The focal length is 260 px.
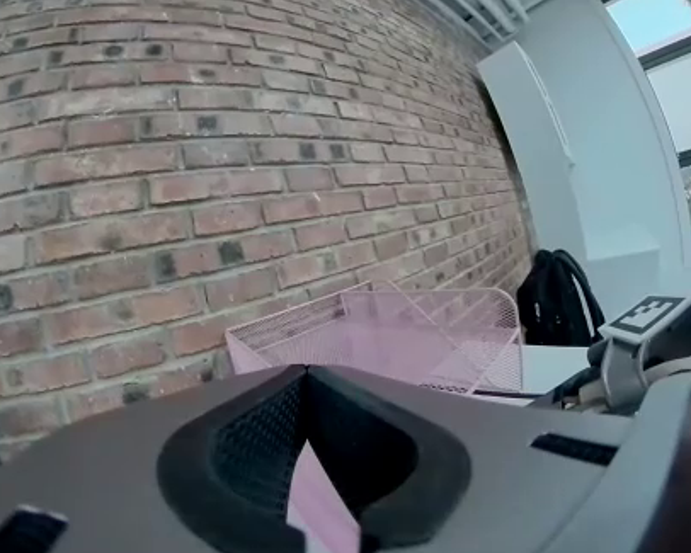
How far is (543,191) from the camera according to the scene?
111.8cm

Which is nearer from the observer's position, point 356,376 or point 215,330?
point 356,376

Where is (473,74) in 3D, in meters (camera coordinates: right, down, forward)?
(0.820, -1.177, 1.201)

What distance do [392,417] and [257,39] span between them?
0.697 metres

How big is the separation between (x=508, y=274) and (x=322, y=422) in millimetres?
1200

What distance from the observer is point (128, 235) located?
0.290 m

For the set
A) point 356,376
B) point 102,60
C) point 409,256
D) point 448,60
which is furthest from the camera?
point 448,60

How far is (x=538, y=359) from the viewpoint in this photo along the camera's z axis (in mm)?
550

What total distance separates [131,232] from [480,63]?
5.674 ft

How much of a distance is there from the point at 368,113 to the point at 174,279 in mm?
609

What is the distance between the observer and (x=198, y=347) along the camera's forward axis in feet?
1.155

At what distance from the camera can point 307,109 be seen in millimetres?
485

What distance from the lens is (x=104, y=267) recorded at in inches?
10.67

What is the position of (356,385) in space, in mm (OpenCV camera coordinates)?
(5, 41, 95)

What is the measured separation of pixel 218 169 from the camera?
37.3cm

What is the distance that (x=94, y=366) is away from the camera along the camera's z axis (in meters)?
0.258

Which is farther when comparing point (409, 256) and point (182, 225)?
point (409, 256)

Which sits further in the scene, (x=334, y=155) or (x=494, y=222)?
(x=494, y=222)

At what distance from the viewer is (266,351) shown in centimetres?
41.8

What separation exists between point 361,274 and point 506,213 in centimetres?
97.1

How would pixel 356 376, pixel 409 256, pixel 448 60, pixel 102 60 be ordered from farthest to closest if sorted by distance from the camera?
1. pixel 448 60
2. pixel 409 256
3. pixel 102 60
4. pixel 356 376

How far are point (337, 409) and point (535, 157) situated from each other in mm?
1529

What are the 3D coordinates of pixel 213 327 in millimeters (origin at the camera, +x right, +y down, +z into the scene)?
(-201, 84, 367)
